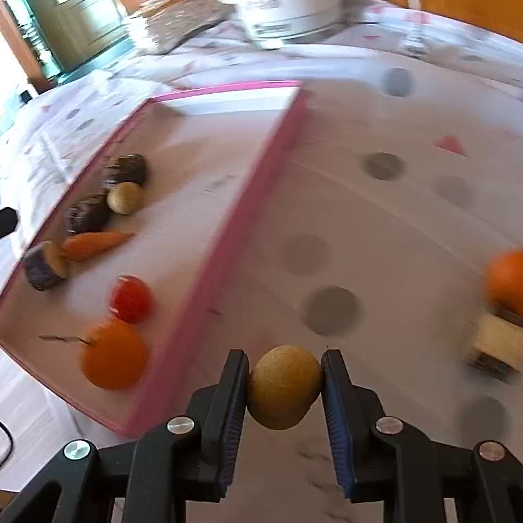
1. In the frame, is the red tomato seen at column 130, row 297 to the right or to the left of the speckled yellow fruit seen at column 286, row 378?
Left.
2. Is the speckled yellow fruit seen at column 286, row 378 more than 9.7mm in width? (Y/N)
Y.
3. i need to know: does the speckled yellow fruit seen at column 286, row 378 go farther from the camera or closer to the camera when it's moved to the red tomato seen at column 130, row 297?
Farther.
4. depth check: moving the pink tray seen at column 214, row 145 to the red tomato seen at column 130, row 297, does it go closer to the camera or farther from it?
Closer.
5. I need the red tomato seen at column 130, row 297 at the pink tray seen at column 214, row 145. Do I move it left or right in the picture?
Right.
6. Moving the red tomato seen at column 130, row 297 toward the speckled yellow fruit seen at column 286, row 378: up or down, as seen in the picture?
Down.
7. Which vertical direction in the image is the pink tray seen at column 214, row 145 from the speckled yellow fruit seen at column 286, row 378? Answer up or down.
Up.
